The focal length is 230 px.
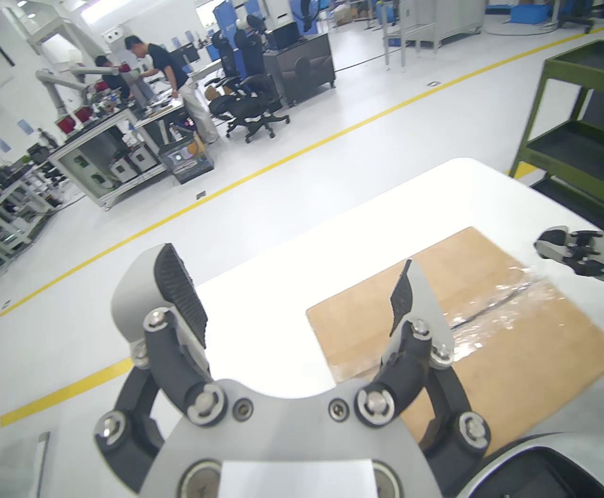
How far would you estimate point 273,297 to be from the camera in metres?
0.586

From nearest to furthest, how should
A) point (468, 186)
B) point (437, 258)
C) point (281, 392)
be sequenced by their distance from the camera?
point (437, 258) → point (281, 392) → point (468, 186)

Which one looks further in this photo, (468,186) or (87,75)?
(87,75)

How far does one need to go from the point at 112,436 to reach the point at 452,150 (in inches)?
84.37

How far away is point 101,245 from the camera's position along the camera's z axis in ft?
7.697

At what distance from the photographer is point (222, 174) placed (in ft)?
8.137

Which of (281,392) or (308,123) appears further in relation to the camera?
(308,123)

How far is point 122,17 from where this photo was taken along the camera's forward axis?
4.000 metres

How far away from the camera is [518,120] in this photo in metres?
1.597

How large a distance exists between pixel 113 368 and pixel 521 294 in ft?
6.104

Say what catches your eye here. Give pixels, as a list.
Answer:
- green cart (566, 122)
- box (477, 325)

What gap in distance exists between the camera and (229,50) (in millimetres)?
2616

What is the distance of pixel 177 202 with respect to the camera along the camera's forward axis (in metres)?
2.395

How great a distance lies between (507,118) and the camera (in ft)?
5.427

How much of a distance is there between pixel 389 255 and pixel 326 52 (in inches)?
139.21

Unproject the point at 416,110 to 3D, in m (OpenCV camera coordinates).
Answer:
(1.195, -1.372, 2.118)

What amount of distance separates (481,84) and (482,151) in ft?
4.165

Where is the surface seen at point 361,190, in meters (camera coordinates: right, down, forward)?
(0.495, -0.445, 1.640)
